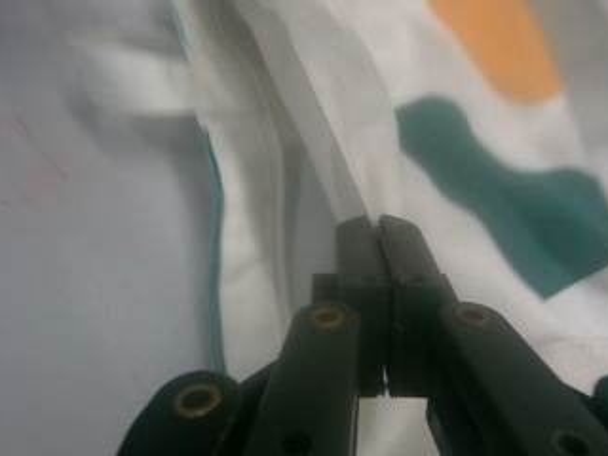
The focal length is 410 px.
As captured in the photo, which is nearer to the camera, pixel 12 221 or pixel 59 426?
pixel 59 426

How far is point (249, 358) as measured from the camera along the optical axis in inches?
5.36

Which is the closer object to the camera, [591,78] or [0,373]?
[0,373]

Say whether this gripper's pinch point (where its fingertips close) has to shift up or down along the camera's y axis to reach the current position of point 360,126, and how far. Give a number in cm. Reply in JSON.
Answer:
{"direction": "up", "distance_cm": 4.4}

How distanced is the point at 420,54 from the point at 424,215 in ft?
0.299

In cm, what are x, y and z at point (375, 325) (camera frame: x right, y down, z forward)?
(1.4, 1.9, 7.8)

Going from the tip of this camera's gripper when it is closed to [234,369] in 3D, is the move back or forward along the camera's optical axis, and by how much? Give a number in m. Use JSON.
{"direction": "forward", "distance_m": 0.022}

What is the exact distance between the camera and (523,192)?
18.4 cm

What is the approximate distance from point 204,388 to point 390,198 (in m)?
0.103

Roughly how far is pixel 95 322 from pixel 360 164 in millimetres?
108

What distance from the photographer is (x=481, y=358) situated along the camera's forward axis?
58mm

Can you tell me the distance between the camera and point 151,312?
155 millimetres

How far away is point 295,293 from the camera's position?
0.146 m

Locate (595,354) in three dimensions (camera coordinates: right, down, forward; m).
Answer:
(0.116, 0.050, 0.154)

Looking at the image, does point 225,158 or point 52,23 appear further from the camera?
point 52,23

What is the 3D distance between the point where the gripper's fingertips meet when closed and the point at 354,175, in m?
0.036

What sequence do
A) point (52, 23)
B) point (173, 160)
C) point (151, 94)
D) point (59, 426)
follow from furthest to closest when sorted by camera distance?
point (52, 23)
point (173, 160)
point (151, 94)
point (59, 426)

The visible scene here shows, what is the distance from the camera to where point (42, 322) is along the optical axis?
0.149 m

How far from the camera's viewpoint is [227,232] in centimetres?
15.2

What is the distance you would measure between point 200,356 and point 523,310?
0.126 meters

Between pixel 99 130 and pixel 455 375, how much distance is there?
0.183 metres

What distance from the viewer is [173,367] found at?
5.77 inches

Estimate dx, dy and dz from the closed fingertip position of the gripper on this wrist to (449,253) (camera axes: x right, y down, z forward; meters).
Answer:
(0.042, 0.004, 0.054)

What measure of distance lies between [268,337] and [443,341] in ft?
0.275

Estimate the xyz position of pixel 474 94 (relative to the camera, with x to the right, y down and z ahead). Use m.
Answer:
(0.086, -0.068, 0.202)

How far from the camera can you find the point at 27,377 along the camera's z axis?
5.55 inches

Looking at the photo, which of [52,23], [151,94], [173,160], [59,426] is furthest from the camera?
[52,23]
